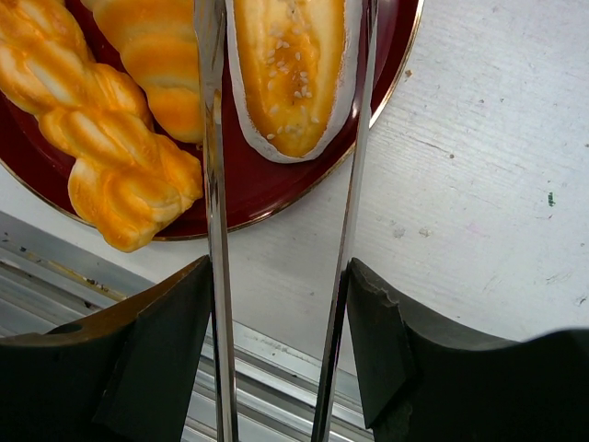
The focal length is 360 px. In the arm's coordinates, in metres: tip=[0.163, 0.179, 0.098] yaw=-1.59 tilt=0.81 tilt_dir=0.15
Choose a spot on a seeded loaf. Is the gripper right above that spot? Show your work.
Seeded loaf: pixel (289, 74)
Where the gripper would land: (308, 239)
Error right in the picture ≈ -0.003 m
Error up in the picture ≈ 0.088 m
Picture right, in the arm's axes = (cos(yaw), sin(yaw)) = (cos(-1.59), sin(-1.59)) = (-0.019, -1.000)
Picture up, in the arm's axes = (-sin(yaw), cos(yaw)) = (1.000, -0.019)
Move = error right × picture right + error up × picture up = -0.003 × (-0.019, -1.000) + 0.088 × (1.000, -0.019) = (0.088, 0.001) m
Goal = tip + move = (0.163, 0.179) + (0.088, 0.001) = (0.251, 0.180) m
Distance to move = √(0.088² + 0.001²) = 0.088 m
Lined up (within 0.02 m)? 0.088 ≥ 0.02, so no
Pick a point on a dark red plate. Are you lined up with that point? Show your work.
Dark red plate: pixel (268, 199)
Where the gripper would land: (308, 239)
Error right in the picture ≈ -0.023 m
Error up in the picture ≈ 0.026 m
Picture right, in the arm's axes = (cos(yaw), sin(yaw)) = (cos(-1.59), sin(-1.59)) = (-0.019, -1.000)
Picture up, in the arm's axes = (-sin(yaw), cos(yaw)) = (1.000, -0.019)
Move = error right × picture right + error up × picture up = -0.023 × (-0.019, -1.000) + 0.026 × (1.000, -0.019) = (0.026, 0.023) m
Goal = tip + move = (0.163, 0.179) + (0.026, 0.023) = (0.189, 0.202) m
Distance to move = √(0.026² + 0.023²) = 0.035 m
Lined up (within 0.02 m)? 0.035 ≥ 0.02, so no
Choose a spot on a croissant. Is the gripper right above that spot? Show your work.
Croissant: pixel (152, 64)
Where the gripper would land: (308, 239)
Error right in the picture ≈ -0.080 m
Error up in the picture ≈ 0.099 m
Picture right, in the arm's axes = (cos(yaw), sin(yaw)) = (cos(-1.59), sin(-1.59)) = (-0.019, -1.000)
Picture up, in the arm's axes = (-sin(yaw), cos(yaw)) = (1.000, -0.019)
Move = error right × picture right + error up × picture up = -0.080 × (-0.019, -1.000) + 0.099 × (1.000, -0.019) = (0.101, 0.078) m
Goal = tip + move = (0.163, 0.179) + (0.101, 0.078) = (0.264, 0.257) m
Distance to move = √(0.101² + 0.078²) = 0.128 m
Lined up (within 0.02 m)? 0.128 ≥ 0.02, so no
